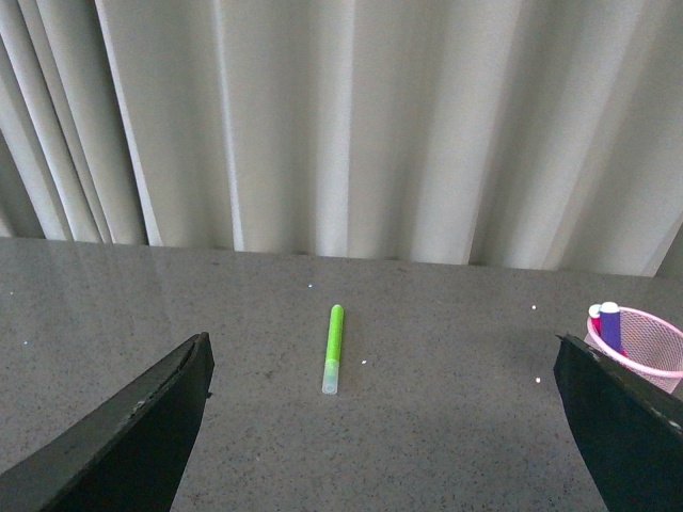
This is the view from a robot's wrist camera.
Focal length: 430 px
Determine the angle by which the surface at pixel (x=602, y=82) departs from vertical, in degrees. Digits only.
6
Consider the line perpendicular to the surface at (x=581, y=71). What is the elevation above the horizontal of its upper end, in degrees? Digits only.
3
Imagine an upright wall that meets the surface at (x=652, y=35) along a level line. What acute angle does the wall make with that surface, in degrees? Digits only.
4
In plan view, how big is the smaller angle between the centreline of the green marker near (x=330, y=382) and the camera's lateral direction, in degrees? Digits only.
87
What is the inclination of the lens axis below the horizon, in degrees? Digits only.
30
